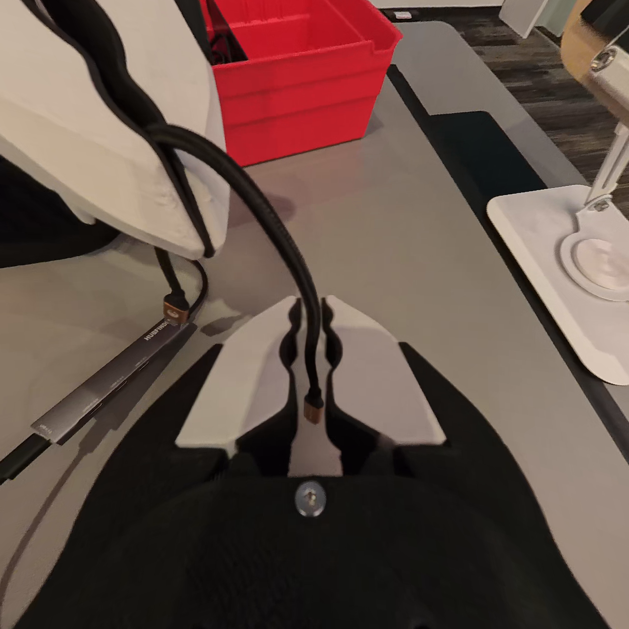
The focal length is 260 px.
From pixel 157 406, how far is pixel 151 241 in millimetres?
44

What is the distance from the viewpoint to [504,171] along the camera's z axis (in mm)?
341

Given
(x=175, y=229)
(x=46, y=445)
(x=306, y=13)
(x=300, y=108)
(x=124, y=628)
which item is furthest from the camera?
(x=306, y=13)

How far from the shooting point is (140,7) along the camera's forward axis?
6.7cm

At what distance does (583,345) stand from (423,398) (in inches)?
10.86

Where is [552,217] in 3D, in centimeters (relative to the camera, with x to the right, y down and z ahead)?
(27.8, -11.3, 30.8)

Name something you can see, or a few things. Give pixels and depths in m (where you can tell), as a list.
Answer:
- red bin (299, 85): 0.252 m
- cable (258, 211)
- table (391, 272): 0.269 m
- slim grey hub (112, 381): 0.175 m

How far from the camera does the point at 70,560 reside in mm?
46

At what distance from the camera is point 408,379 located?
0.08m

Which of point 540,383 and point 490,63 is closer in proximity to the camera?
point 540,383

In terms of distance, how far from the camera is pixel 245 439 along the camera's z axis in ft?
0.21

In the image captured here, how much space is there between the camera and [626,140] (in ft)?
0.72

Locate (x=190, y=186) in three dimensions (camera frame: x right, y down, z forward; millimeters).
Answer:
(-32, -33, 68)

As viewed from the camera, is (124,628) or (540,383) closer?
(124,628)

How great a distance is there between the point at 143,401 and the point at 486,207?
1.328 feet

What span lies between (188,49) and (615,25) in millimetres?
294

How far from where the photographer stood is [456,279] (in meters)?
0.27

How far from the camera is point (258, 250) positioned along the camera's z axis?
26.9 centimetres
